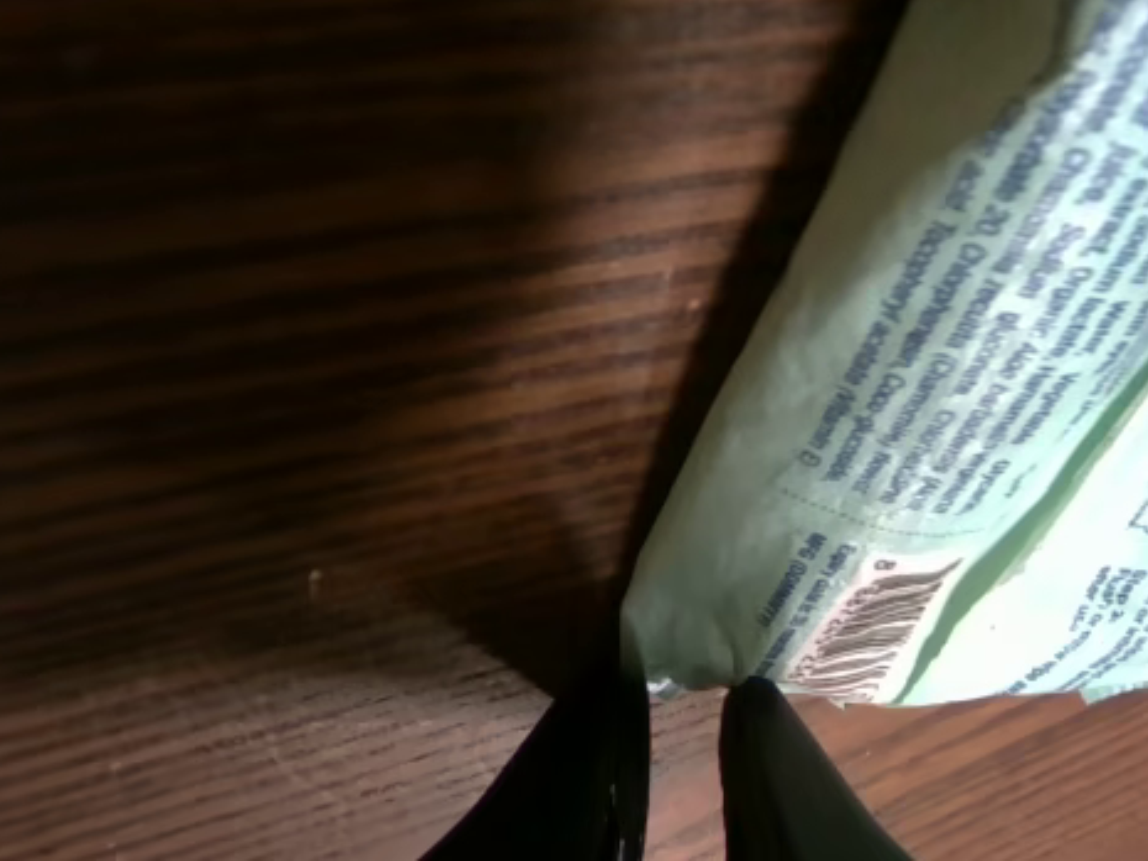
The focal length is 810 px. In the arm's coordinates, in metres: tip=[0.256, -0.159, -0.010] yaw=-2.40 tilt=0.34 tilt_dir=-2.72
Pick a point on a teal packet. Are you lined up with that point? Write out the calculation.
Teal packet: pixel (1082, 418)
Where the gripper would land: (660, 691)
Offset right in the image ≈ 0.033 m
Offset up in the image ≈ 0.043 m
Image right, in the arm's axes = (cos(yaw), sin(yaw)) = (cos(-2.40), sin(-2.40)) = (-0.737, -0.675)
Image up, in the arm's axes = (-sin(yaw), cos(yaw)) = (0.675, -0.737)
Move = offset right × image right + offset up × image up = 0.033 × (-0.737, -0.675) + 0.043 × (0.675, -0.737) = (0.005, -0.054) m
Target = tip + move = (0.256, -0.159) + (0.005, -0.054) = (0.261, -0.213) m
Distance to move = √(0.005² + (-0.054)²) = 0.054 m
Lined up (within 0.02 m)? 0.054 ≥ 0.02, so no
